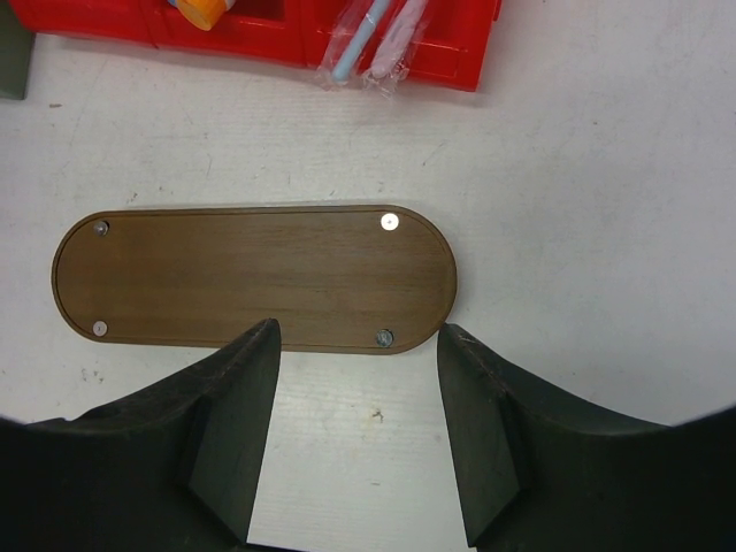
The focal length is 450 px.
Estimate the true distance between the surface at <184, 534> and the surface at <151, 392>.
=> 2.6 centimetres
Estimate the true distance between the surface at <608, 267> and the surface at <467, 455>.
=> 24.3 centimetres
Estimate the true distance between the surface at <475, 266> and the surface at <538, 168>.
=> 8.0 centimetres
